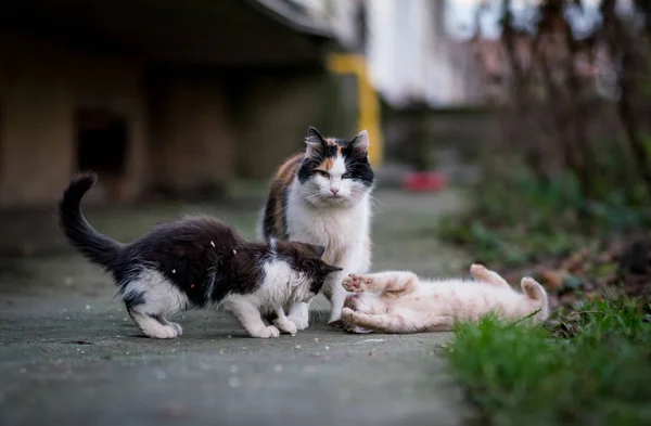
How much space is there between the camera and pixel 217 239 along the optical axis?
12.4 ft

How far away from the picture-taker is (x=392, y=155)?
17.9 m

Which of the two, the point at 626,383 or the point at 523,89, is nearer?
the point at 626,383

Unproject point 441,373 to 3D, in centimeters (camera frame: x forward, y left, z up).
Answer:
(275, -37, -51)

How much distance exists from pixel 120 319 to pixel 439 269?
98.9 inches

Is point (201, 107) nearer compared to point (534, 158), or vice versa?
point (534, 158)

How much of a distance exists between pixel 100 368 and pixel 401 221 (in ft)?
23.9

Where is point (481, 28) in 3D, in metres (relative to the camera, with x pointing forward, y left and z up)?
(7.95, -1.44, 1.70)

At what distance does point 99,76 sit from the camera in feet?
39.6

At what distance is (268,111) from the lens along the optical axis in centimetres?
1261

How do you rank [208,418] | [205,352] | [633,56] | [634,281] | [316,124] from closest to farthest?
[208,418] < [205,352] < [634,281] < [633,56] < [316,124]

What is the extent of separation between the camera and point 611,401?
2297mm

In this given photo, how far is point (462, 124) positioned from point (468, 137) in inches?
11.5

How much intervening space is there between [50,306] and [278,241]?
61.3 inches

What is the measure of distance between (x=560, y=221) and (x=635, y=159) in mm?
899

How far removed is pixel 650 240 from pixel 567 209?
7.49ft

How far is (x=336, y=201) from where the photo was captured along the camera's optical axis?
14.0ft

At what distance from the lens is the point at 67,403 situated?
2385mm

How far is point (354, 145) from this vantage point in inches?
172

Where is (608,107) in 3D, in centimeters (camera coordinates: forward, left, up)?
(947, -311, 116)

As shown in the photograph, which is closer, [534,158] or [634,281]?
[634,281]

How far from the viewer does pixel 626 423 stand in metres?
2.03

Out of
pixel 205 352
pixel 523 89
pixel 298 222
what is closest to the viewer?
pixel 205 352
